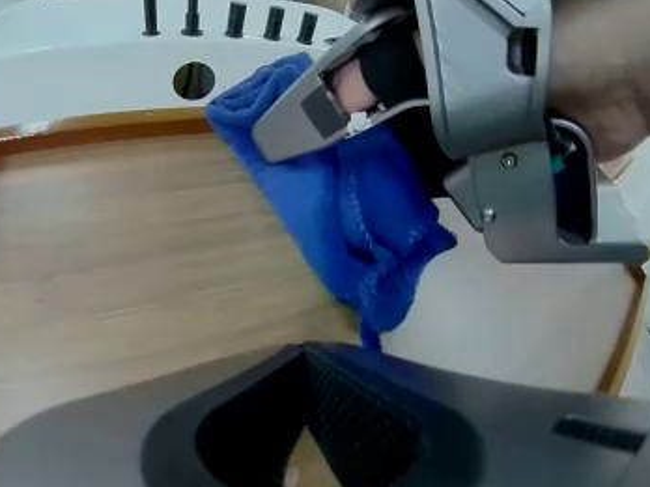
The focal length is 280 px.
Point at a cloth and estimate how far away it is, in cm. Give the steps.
Location: (348, 193)
Endpoints: (286, 230), (404, 148)
Apparent size = √((404 - 286)² + (230 - 148)²) = 144 px
Real size ≈ 7.6 cm
Distance from the camera = focal length × real size / apparent size = 280 × 7.6 / 144 = 14.8 cm
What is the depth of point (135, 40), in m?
0.533
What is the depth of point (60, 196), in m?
0.127
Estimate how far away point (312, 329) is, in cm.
12.5
